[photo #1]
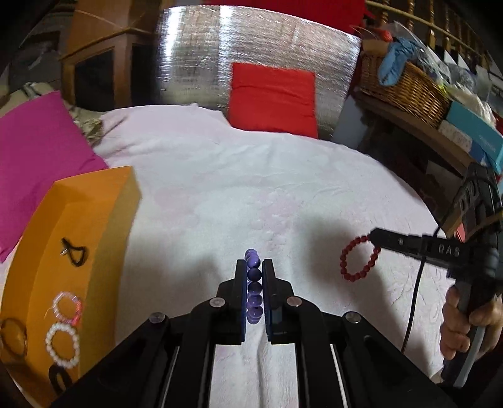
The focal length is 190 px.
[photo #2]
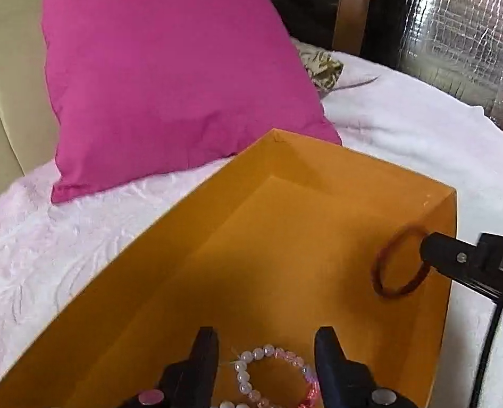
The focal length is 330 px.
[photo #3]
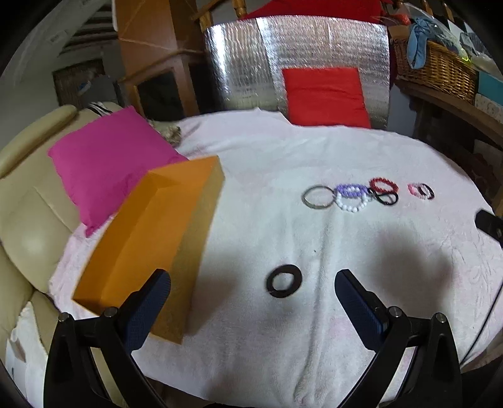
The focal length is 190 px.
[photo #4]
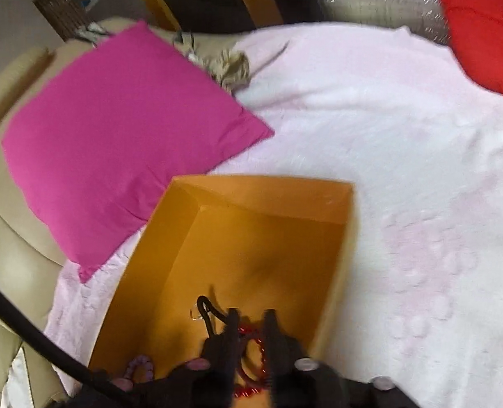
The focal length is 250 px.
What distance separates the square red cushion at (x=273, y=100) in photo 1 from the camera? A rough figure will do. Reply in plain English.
28 inches from the camera.
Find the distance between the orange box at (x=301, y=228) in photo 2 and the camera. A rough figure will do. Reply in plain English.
The camera is 12 inches from the orange box at (x=301, y=228) in photo 2.
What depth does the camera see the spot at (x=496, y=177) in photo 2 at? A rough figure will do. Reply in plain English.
Roughly 18 inches.
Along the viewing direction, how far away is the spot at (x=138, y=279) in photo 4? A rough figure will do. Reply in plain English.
It's about 10 inches away.
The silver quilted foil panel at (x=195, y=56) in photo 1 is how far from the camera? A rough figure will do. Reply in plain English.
Approximately 26 inches.
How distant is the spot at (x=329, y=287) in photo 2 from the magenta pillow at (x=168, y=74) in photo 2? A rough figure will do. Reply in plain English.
~11 inches
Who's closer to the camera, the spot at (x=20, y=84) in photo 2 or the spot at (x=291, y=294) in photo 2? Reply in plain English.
The spot at (x=291, y=294) in photo 2 is the nearer one.
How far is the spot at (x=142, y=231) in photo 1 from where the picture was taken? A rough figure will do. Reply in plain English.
The depth is 10 inches.
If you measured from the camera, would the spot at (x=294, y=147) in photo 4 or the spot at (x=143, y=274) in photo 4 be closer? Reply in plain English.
The spot at (x=143, y=274) in photo 4 is in front.
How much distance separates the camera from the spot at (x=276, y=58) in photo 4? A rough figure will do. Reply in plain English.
16 inches or so.
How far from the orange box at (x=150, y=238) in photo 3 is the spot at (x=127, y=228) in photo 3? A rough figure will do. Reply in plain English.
~3 inches
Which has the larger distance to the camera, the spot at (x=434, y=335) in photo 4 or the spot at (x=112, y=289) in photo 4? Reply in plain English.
The more distant is the spot at (x=112, y=289) in photo 4.
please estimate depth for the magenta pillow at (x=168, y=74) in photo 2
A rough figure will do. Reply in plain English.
I'd estimate 14 inches.
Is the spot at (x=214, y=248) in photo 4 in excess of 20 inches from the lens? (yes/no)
no
